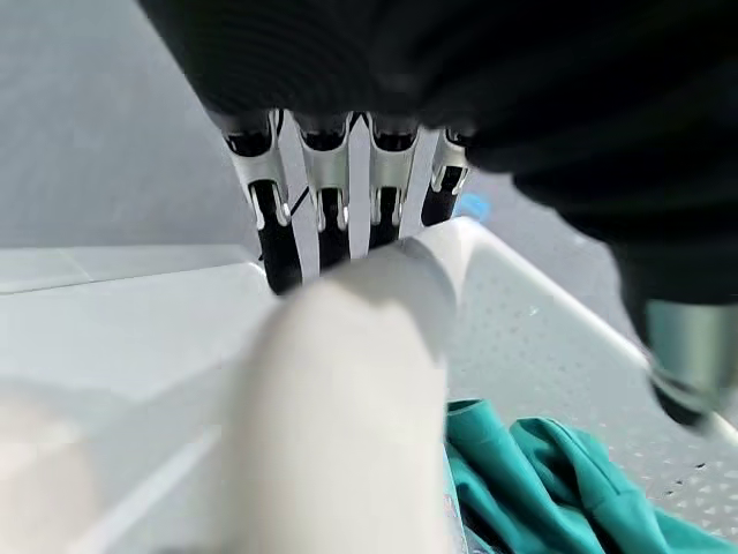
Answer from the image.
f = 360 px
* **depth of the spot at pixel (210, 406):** 20.7 centimetres
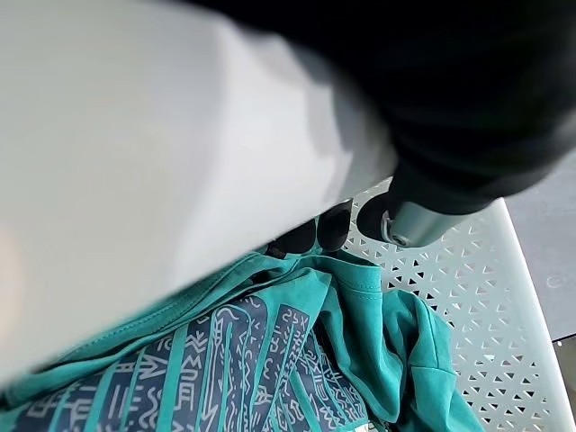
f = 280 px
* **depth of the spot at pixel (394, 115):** 6.3 centimetres
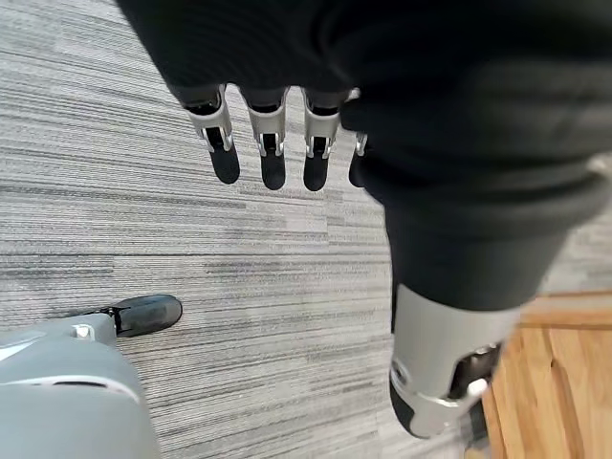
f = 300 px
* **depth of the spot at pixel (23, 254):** 48.1 centimetres
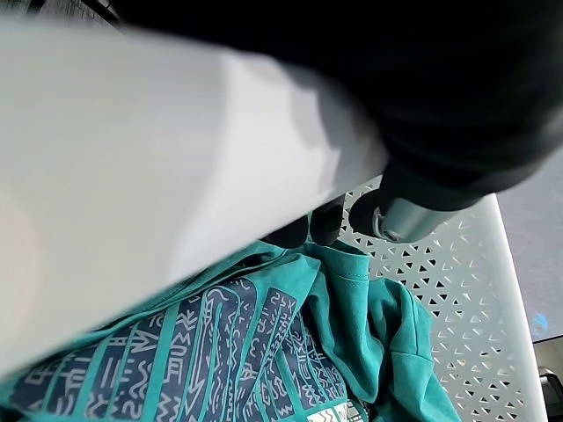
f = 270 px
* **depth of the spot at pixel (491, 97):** 4.7 centimetres
